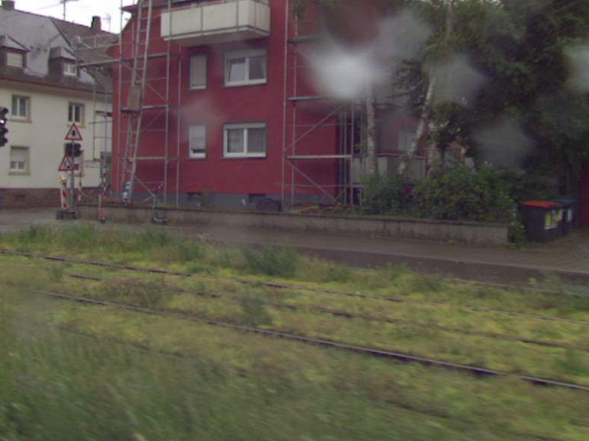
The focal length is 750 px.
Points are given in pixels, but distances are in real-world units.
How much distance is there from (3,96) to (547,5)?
2713 cm

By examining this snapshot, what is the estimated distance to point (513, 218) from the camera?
20.1m

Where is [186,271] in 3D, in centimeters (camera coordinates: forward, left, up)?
(1357, 197, -90)

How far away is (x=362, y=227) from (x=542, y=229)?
15.8 ft

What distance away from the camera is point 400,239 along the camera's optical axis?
21.5 metres

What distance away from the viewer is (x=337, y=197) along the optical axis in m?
26.6

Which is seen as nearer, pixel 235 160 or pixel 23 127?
pixel 235 160

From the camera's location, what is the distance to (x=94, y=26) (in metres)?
49.8

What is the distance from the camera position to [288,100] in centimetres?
2727

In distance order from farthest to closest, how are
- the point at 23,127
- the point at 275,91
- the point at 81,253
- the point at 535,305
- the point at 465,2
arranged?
the point at 23,127, the point at 275,91, the point at 465,2, the point at 81,253, the point at 535,305

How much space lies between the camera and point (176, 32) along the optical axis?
91.3 ft

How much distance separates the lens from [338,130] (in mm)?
26580

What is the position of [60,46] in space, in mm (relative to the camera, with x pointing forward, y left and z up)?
(45408, 14695, 10590)

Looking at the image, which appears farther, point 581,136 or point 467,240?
point 581,136

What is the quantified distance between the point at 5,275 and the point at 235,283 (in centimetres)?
399

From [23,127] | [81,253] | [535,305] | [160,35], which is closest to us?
[535,305]

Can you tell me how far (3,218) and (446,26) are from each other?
25167 millimetres

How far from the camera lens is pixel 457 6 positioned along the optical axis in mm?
20515

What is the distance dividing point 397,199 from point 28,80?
2537 cm

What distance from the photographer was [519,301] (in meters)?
10.1

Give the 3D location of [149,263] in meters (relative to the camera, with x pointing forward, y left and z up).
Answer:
(14.18, 2.76, -0.80)

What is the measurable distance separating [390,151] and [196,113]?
7.89m

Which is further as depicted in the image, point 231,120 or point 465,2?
point 231,120
